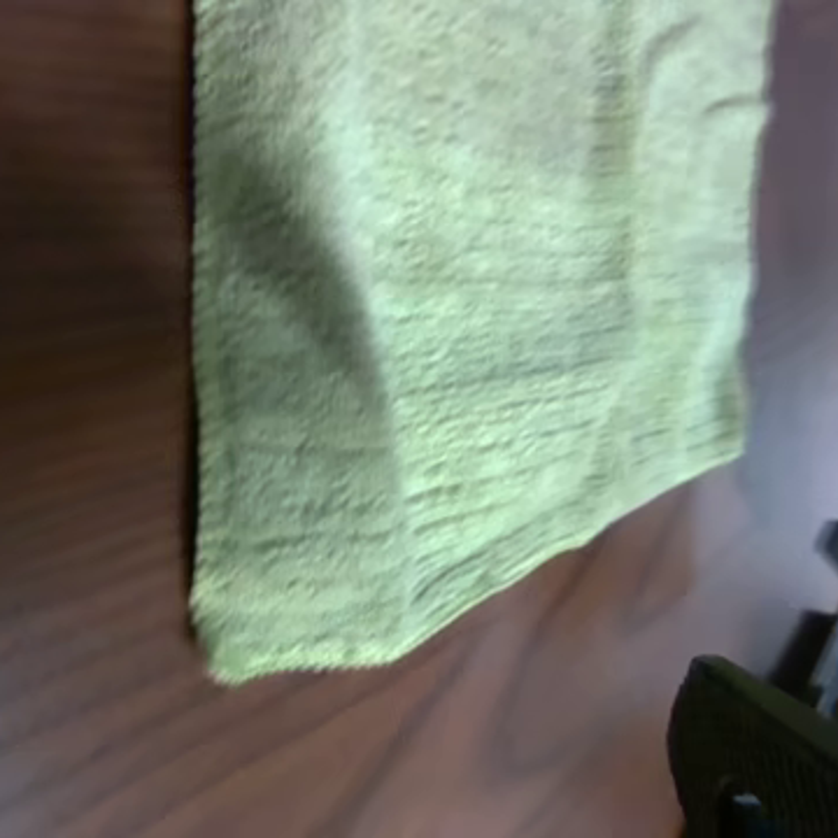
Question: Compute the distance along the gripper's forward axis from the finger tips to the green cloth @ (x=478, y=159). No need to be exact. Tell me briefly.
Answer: The gripper's remaining advance to be level with the green cloth @ (x=478, y=159) is 10 centimeters.

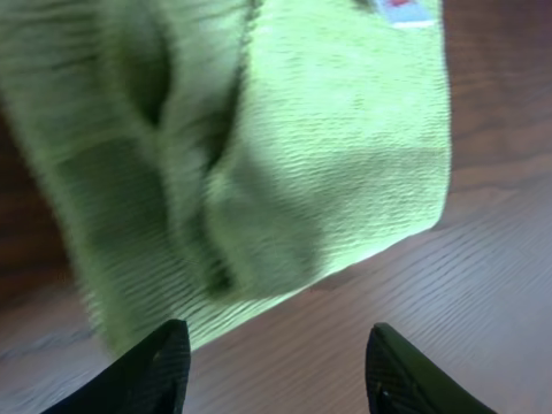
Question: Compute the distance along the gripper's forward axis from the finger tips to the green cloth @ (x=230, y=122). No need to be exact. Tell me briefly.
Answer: The gripper's remaining advance to be level with the green cloth @ (x=230, y=122) is 4 centimeters.

